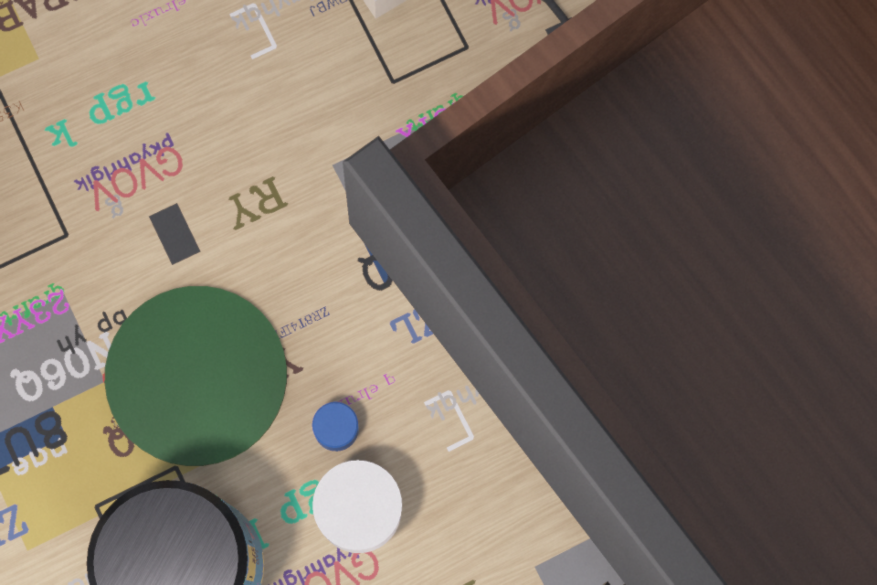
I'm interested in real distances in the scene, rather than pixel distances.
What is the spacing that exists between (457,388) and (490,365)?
44.6 centimetres

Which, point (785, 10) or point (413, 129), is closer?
point (785, 10)

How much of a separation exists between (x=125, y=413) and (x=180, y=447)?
3.4cm

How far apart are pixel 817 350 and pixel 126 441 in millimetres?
471

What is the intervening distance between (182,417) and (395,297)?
0.428 feet

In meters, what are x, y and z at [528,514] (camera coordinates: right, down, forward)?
(0.048, 0.117, 0.876)

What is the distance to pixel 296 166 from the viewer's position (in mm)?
908

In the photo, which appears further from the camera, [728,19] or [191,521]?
[191,521]

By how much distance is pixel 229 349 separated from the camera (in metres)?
0.884

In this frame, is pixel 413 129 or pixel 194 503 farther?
pixel 413 129

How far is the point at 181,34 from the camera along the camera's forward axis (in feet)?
3.021

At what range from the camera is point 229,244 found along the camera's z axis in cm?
89.9

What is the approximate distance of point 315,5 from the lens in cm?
92.6

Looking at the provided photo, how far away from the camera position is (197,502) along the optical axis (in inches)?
30.03

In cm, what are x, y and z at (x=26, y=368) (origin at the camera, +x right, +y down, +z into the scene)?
(-22.0, 4.1, 88.3)

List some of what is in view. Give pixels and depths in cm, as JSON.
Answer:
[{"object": "cylinder", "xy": [357, 506], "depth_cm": 82.9}]

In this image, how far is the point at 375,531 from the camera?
2.712ft

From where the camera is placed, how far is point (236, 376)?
88.1cm
